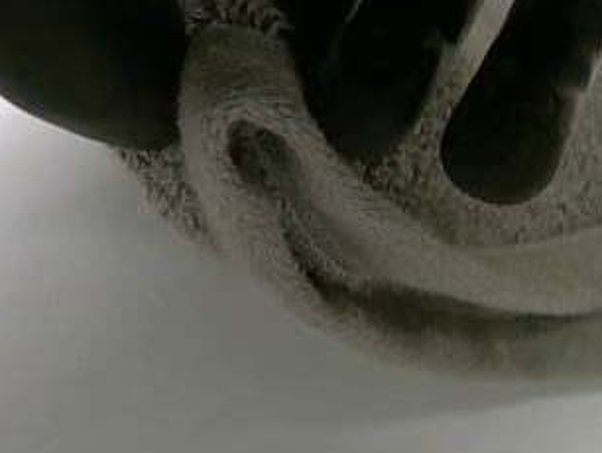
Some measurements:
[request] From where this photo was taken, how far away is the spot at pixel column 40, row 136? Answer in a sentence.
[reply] The spot at pixel column 40, row 136 sits 8.6 inches from the camera.
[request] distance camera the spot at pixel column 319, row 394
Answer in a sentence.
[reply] The spot at pixel column 319, row 394 lies at roughly 8.3 inches from the camera.
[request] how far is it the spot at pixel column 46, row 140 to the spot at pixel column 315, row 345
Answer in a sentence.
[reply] distance from the spot at pixel column 46, row 140 to the spot at pixel column 315, row 345 is roughly 3.8 inches
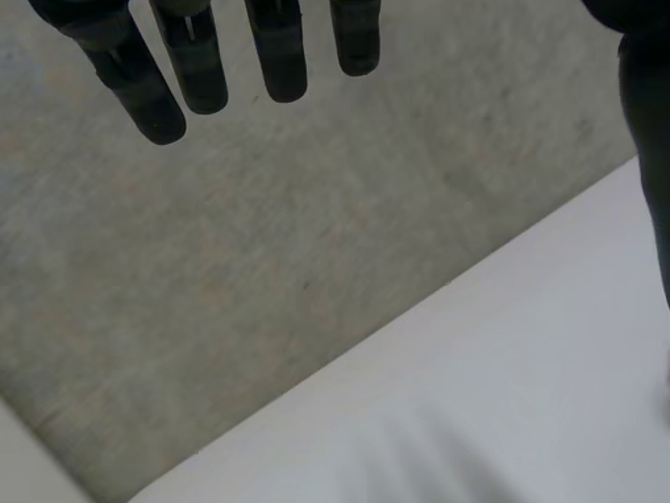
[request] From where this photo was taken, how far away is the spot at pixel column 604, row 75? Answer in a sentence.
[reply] The spot at pixel column 604, row 75 sits 26.3 inches from the camera.
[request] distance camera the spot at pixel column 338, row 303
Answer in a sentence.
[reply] The spot at pixel column 338, row 303 lies at roughly 25.6 inches from the camera.
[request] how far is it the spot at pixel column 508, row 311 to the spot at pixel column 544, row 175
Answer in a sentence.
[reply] distance from the spot at pixel column 508, row 311 to the spot at pixel column 544, row 175 is roughly 10.3 inches
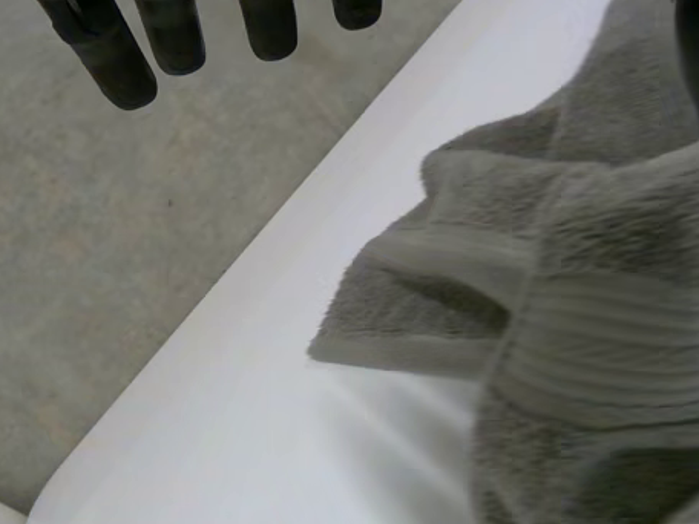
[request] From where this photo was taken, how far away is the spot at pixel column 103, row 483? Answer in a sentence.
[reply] The spot at pixel column 103, row 483 sits 21.6 inches from the camera.
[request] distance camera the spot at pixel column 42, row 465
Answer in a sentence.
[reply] The spot at pixel column 42, row 465 lies at roughly 26.3 inches from the camera.
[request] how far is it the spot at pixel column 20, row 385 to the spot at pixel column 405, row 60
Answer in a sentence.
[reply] distance from the spot at pixel column 20, row 385 to the spot at pixel column 405, row 60 is roughly 23.1 inches
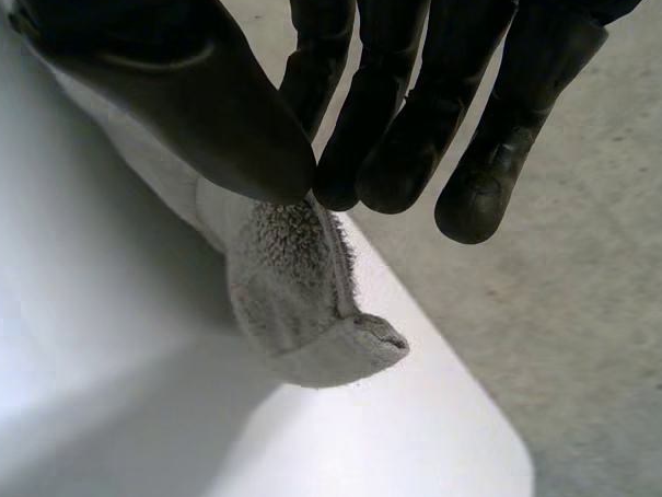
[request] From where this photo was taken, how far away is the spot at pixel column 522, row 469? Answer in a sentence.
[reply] The spot at pixel column 522, row 469 sits 24.9 inches from the camera.
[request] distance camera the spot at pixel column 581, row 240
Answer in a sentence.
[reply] The spot at pixel column 581, row 240 lies at roughly 23.8 inches from the camera.
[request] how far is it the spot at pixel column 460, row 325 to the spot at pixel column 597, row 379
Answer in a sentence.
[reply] distance from the spot at pixel column 460, row 325 to the spot at pixel column 597, row 379 is roughly 8.1 inches
